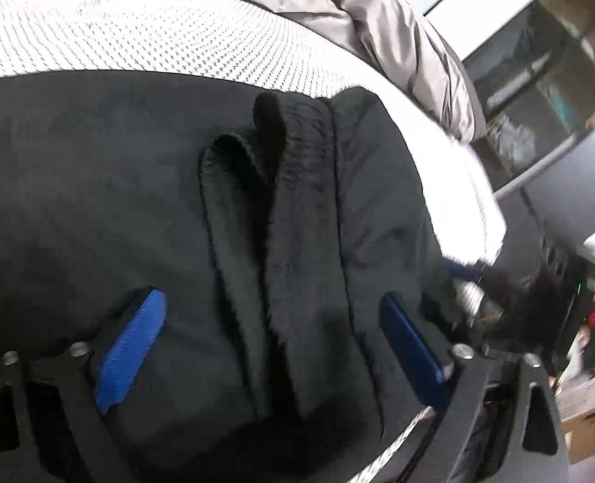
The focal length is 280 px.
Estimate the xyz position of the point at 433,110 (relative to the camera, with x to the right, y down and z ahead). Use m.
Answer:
(0.443, -0.398, 0.736)

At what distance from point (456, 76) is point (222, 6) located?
739 millimetres

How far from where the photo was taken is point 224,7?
0.346m

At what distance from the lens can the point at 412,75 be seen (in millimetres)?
666

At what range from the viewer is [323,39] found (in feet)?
1.792

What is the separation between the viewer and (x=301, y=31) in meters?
0.489

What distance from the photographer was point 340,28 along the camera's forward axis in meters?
0.565

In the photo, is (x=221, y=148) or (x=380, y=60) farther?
(x=380, y=60)

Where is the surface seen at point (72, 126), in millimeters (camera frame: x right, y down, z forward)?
(-137, -68, 118)

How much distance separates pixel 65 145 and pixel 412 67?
84.2cm

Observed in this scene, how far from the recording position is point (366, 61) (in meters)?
0.666

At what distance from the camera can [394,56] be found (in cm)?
62.7

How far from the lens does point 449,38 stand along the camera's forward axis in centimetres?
162.4

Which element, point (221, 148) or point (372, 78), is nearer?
point (221, 148)

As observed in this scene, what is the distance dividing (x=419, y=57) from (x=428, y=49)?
0.054 m

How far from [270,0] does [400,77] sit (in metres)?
0.443

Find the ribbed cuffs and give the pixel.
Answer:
(297, 141)

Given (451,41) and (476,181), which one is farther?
(451,41)
